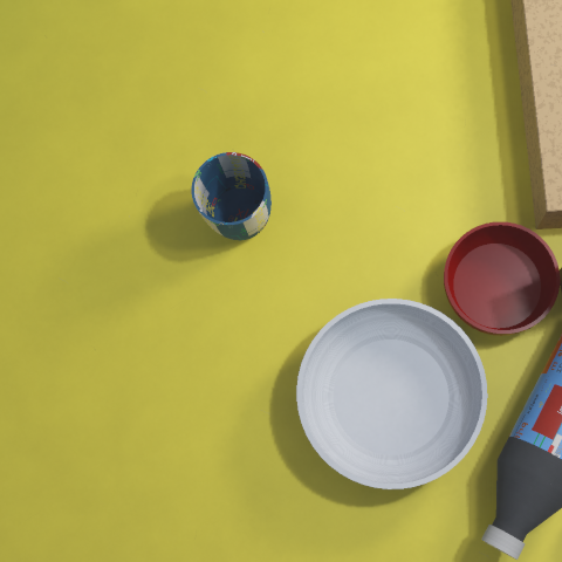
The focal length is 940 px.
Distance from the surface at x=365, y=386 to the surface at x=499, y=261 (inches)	6 inches
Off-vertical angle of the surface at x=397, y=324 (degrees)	52 degrees
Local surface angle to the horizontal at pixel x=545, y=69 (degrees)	0 degrees
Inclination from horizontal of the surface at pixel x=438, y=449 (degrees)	36 degrees
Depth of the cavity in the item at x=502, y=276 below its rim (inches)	1 inch
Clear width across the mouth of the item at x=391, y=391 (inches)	6 inches
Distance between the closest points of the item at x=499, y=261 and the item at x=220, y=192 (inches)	6 inches
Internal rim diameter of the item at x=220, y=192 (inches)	2 inches
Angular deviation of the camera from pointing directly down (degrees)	15 degrees
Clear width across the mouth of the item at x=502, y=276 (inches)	3 inches
